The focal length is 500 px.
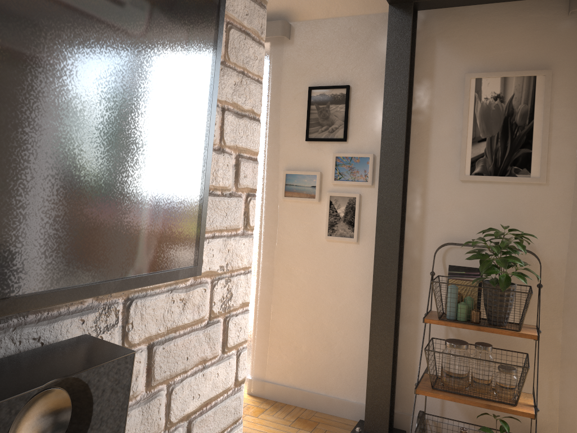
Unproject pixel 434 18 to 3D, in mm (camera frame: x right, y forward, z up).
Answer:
(812, 2785, 986)

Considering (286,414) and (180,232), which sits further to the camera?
(286,414)

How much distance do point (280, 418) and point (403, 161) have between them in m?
1.61

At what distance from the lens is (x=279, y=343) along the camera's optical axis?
312 cm

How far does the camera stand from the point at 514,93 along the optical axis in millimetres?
2589

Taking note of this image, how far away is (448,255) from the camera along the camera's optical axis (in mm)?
2717

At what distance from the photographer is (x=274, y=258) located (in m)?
3.15

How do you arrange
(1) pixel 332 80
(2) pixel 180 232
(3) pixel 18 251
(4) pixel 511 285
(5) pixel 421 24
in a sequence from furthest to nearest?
(1) pixel 332 80 → (5) pixel 421 24 → (4) pixel 511 285 → (2) pixel 180 232 → (3) pixel 18 251

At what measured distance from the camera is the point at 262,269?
3104mm

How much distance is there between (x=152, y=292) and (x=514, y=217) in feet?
7.67

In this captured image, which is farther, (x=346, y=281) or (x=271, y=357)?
(x=271, y=357)

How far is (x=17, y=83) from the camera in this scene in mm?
408

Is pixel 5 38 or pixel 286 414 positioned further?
pixel 286 414

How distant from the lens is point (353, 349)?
9.59ft

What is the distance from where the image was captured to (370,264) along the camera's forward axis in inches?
114

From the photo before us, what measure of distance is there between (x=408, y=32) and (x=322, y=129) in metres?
0.74

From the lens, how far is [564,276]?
2485mm

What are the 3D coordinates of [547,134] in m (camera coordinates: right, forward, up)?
(1.31, 2.51, 0.31)

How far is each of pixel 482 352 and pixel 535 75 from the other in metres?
1.40

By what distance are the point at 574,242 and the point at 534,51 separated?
986 millimetres

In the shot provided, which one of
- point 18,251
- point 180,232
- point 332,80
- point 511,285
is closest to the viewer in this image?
point 18,251

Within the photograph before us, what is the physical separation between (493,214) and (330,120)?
1.06 m

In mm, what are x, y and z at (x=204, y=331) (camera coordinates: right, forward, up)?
(-136, 809, -220)
